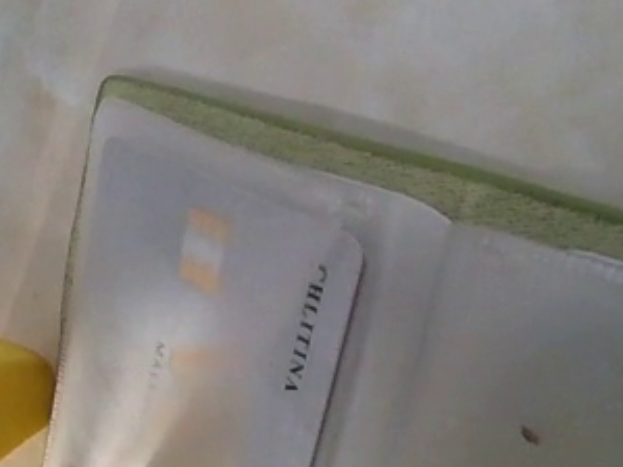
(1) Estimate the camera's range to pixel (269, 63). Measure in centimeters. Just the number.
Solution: 12.3
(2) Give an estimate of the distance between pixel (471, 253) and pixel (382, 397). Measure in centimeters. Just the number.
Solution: 2.2
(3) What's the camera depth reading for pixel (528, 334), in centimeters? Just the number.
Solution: 9.3
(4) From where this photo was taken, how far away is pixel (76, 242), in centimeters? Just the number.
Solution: 14.9
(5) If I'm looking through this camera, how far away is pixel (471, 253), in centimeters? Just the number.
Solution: 9.7
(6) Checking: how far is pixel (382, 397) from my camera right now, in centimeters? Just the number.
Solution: 10.5
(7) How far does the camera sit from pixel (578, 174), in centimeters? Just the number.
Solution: 9.4
